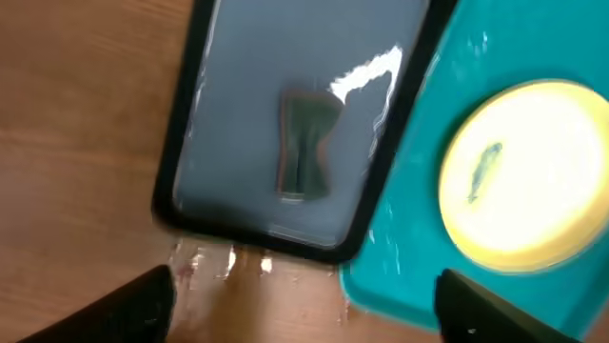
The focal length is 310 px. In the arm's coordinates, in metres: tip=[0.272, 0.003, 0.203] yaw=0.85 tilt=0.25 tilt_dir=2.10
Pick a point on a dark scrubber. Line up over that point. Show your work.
Dark scrubber: at (311, 109)
Going straight down, the gripper lands at: (287, 162)
Error right in the image ≈ 0.022 m
Error up in the image ≈ 0.050 m
Image right, in the arm's axes = (cos(yaw), sin(yaw)) = (cos(0.85), sin(0.85)) = (0.660, 0.751)
Image up, in the arm's axes = (-sin(yaw), cos(yaw)) = (-0.751, 0.660)
Move = error right * image right + error up * image up = 0.022 * (0.660, 0.751) + 0.050 * (-0.751, 0.660) = (-0.023, 0.050) m
Target = tip + move = (0.272, 0.003) + (-0.023, 0.050) = (0.249, 0.053) m
Length of the move = sqrt((-0.023)^2 + 0.050^2) = 0.055 m
Lined up before moving (within 0.02 m)? 0.055 >= 0.02, so no
